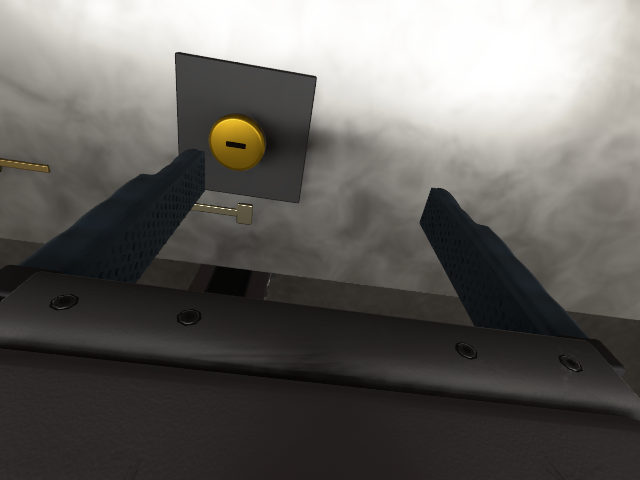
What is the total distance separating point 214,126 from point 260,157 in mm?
48

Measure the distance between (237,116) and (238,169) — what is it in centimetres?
4.8

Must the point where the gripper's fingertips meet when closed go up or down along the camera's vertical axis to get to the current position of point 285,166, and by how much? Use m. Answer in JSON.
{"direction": "up", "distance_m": 0.047}

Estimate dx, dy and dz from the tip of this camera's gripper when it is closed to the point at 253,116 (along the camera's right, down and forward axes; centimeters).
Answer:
(-6.4, -9.1, 13.9)

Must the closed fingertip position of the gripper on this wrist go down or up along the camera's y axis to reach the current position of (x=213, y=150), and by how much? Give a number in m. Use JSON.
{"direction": "up", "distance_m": 0.053}

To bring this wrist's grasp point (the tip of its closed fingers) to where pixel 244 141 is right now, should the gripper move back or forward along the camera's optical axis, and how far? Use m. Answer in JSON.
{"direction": "forward", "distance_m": 0.117}

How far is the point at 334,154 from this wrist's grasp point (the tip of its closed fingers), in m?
0.179

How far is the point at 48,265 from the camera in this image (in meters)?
0.093

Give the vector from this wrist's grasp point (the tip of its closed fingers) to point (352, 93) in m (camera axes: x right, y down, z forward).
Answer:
(0.033, -0.113, 0.138)

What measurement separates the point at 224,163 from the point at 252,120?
48 millimetres

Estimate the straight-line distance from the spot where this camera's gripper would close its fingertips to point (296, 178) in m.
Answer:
0.176

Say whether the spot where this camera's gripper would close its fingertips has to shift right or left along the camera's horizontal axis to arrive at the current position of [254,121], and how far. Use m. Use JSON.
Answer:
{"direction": "left", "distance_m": 0.058}

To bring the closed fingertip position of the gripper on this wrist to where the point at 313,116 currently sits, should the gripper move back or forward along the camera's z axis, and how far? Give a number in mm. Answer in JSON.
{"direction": "forward", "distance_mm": 149}

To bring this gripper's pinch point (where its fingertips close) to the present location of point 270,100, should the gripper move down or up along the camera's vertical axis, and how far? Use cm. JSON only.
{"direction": "up", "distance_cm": 10.3}

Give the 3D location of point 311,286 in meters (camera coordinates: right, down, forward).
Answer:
(-0.036, 0.199, 1.517)

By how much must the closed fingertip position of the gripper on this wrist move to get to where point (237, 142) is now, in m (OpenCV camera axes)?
(-0.074, -0.059, 0.118)

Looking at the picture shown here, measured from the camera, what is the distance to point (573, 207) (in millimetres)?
405

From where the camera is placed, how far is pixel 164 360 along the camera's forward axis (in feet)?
0.205

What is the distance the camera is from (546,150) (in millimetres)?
372

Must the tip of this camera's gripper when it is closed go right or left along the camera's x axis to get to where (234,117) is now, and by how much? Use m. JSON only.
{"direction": "left", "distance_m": 0.074}
